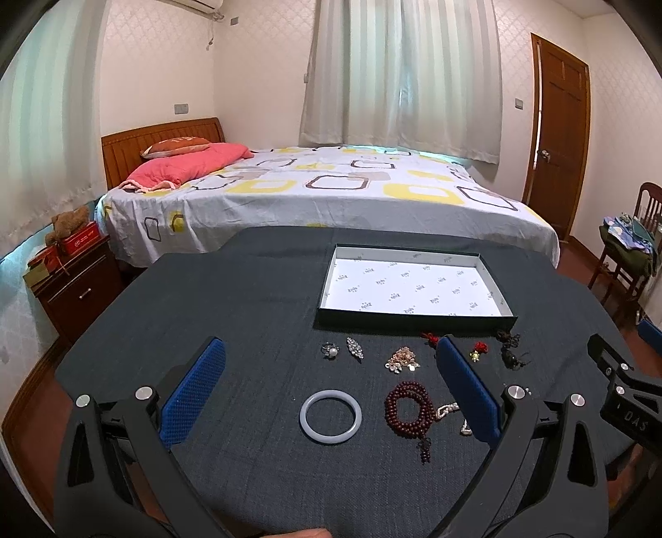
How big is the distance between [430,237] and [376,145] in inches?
57.55

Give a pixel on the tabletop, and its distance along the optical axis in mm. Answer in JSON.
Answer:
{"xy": [257, 314], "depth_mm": 402}

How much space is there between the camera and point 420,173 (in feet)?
3.571

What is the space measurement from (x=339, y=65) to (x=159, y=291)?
200.5 centimetres

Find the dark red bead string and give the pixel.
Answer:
(408, 409)

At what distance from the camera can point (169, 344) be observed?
33.2 cm

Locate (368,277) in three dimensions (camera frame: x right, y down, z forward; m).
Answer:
(0.072, 0.020, 0.489)

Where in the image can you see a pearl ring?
(329, 351)

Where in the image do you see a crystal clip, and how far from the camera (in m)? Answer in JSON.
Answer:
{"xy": [355, 349], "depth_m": 0.339}

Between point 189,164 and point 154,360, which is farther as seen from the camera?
point 189,164

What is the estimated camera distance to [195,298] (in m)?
0.435

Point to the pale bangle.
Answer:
[331, 416]

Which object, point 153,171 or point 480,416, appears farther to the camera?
point 153,171

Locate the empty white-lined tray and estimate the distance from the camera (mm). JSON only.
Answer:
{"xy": [418, 285], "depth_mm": 464}

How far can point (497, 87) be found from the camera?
4.411 ft

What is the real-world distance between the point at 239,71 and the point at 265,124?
620mm

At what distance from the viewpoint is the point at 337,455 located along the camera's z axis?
21.3 centimetres

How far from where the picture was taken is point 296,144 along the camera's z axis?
2.018 m

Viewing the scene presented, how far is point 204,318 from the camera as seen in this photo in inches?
15.30

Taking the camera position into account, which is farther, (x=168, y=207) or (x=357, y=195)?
(x=168, y=207)

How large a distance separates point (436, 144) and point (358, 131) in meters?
0.628

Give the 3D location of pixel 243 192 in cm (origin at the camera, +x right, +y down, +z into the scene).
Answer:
(-29.9, -25.4, 80.7)

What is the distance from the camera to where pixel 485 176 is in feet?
5.978
